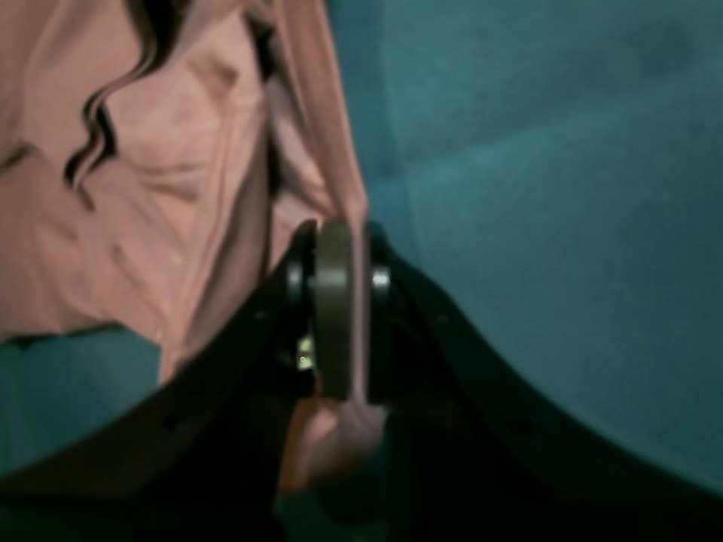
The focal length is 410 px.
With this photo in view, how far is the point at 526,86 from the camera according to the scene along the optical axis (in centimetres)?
10.6

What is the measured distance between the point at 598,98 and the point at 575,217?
1.11 inches

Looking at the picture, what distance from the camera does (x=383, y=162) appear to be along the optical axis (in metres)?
0.125

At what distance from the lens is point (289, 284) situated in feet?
0.292

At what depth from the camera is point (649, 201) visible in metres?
0.095

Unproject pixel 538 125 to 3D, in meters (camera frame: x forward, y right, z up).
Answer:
(0.105, 0.045, 0.037)

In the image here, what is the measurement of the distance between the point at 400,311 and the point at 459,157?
0.053 metres

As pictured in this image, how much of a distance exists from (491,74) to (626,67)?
3.1 centimetres

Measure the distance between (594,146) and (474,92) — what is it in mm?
34

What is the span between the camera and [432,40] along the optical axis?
11.8 cm

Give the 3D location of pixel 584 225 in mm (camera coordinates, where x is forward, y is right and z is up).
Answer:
(102, 54, 11)

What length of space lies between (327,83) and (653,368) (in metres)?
0.113

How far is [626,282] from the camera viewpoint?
99mm

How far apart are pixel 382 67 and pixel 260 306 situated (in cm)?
8.5

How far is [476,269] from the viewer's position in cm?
11.6

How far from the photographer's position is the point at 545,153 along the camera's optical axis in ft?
0.345

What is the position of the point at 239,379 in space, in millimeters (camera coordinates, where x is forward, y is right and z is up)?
(65, -19, -17)

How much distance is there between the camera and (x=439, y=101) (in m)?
0.118
